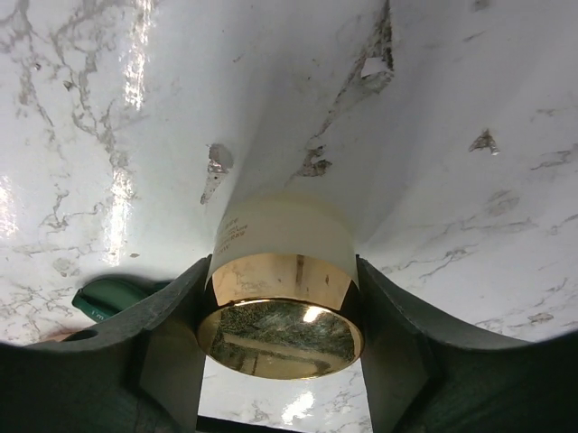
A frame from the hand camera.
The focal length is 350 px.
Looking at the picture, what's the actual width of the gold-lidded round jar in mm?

49

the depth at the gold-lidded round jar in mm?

105

